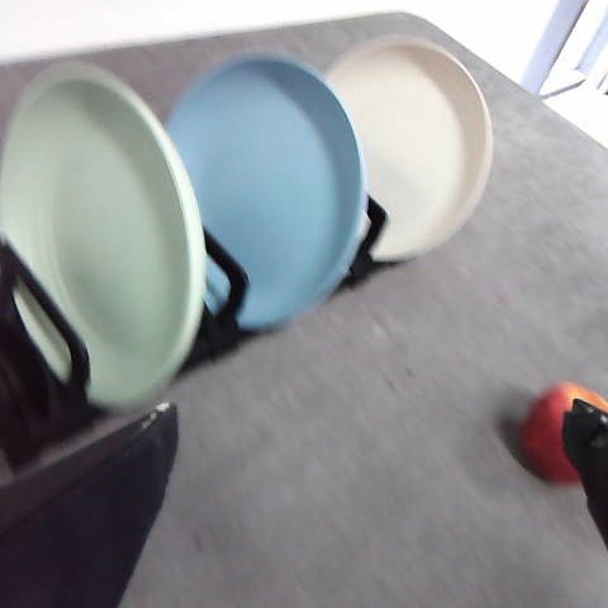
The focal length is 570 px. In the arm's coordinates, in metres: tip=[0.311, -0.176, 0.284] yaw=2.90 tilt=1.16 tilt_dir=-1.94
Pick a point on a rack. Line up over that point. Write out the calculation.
Rack: at (23, 367)
Where the gripper would land: below the image
Error right in the image ≈ -0.176 m
Error up in the image ≈ 0.172 m
Image right, in the arm's axes = (cos(yaw), sin(yaw)) = (cos(2.90), sin(2.90)) = (-0.971, 0.239)
Image up, in the arm's axes = (-sin(yaw), cos(yaw)) = (-0.239, -0.971)
Move = error right × image right + error up × image up = -0.176 × (-0.971, 0.239) + 0.172 × (-0.239, -0.971) = (0.130, -0.209) m
Goal = tip + move = (0.311, -0.176) + (0.130, -0.209) = (0.441, -0.385) m
Length of the move = √(0.130² + (-0.209)²) = 0.246 m
Lined up already (within 0.02 m)? 0.246 ≥ 0.02, so no
